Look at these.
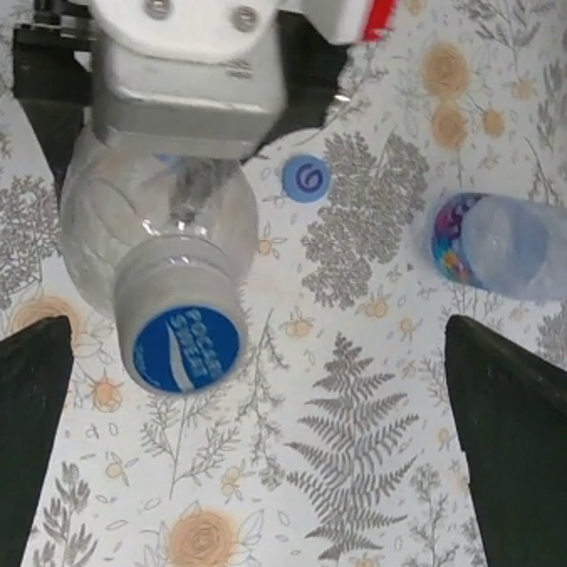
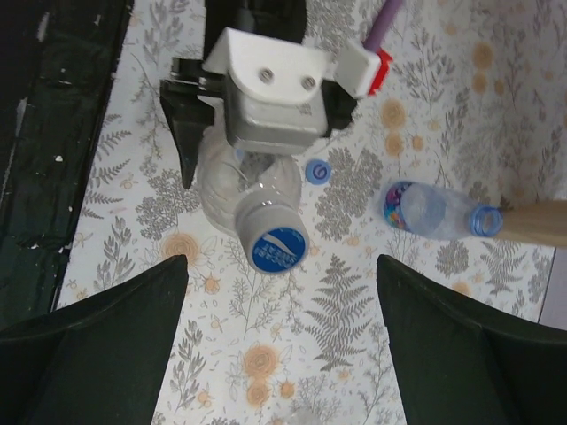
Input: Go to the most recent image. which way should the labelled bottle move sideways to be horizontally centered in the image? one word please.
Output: left
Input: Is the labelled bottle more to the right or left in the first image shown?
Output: right
